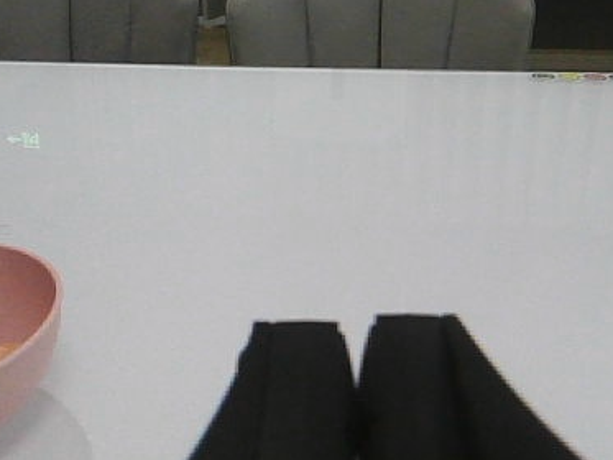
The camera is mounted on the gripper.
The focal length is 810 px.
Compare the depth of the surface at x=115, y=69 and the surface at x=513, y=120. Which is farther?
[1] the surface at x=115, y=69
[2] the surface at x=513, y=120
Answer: 1
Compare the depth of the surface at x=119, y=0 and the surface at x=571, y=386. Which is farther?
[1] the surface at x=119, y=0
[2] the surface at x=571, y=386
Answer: 1
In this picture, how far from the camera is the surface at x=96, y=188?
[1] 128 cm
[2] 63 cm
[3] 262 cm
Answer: 2
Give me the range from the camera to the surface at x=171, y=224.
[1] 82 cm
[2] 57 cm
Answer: 2
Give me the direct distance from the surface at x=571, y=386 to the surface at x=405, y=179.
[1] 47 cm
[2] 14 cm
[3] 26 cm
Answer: 3
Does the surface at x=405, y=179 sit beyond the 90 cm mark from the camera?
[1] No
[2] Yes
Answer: 1
